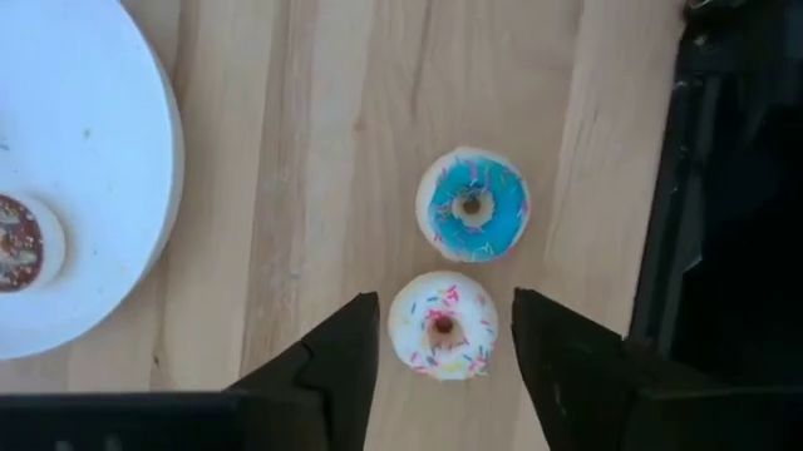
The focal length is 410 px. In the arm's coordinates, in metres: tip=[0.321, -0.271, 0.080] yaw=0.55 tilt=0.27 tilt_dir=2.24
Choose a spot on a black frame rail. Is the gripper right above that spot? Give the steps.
Black frame rail: pixel (665, 238)
Where the gripper would land: (432, 253)
Gap right in the picture ~ 0.113 m
Gap up in the picture ~ 0.007 m
Picture right, in the arm's axes = (cos(yaw), sin(yaw)) = (cos(0.55), sin(0.55)) = (0.853, 0.523)
Picture up, in the arm's axes = (-sin(yaw), cos(yaw)) = (-0.523, 0.853)
Move = gap right * picture right + gap up * picture up = 0.113 * (0.853, 0.523) + 0.007 * (-0.523, 0.853) = (0.093, 0.065) m
New position = tip + move = (0.321, -0.271) + (0.093, 0.065) = (0.414, -0.206) m
Length of the move = sqrt(0.093**2 + 0.065**2) = 0.113 m
Lined up (within 0.02 m)? 0.113 >= 0.02, so no
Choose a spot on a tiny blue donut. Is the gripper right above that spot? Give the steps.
Tiny blue donut: pixel (473, 206)
Where the gripper would land: (432, 253)
Gap right in the picture ~ 0.018 m
Gap up in the picture ~ 0.023 m
Picture right, in the arm's axes = (cos(yaw), sin(yaw)) = (cos(0.55), sin(0.55)) = (0.853, 0.523)
Picture up, in the arm's axes = (-sin(yaw), cos(yaw)) = (-0.523, 0.853)
Move = gap right * picture right + gap up * picture up = 0.018 * (0.853, 0.523) + 0.023 * (-0.523, 0.853) = (0.003, 0.029) m
New position = tip + move = (0.321, -0.271) + (0.003, 0.029) = (0.324, -0.242) m
Length of the move = sqrt(0.003**2 + 0.029**2) = 0.029 m
Lined up (within 0.02 m)? 0.029 >= 0.02, so no
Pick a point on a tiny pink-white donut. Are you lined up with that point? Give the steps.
Tiny pink-white donut: pixel (441, 327)
Where the gripper would land: (432, 253)
Gap right in the picture ~ 0.003 m
Gap up in the picture ~ -0.033 m
Picture right, in the arm's axes = (cos(yaw), sin(yaw)) = (cos(0.55), sin(0.55)) = (0.853, 0.523)
Picture up, in the arm's axes = (-sin(yaw), cos(yaw)) = (-0.523, 0.853)
Move = gap right * picture right + gap up * picture up = 0.003 * (0.853, 0.523) + (-0.033) * (-0.523, 0.853) = (0.020, -0.027) m
New position = tip + move = (0.321, -0.271) + (0.020, -0.027) = (0.341, -0.298) m
Length of the move = sqrt(0.020**2 + (-0.027)**2) = 0.034 m
Lined up (within 0.02 m)? 0.034 >= 0.02, so no
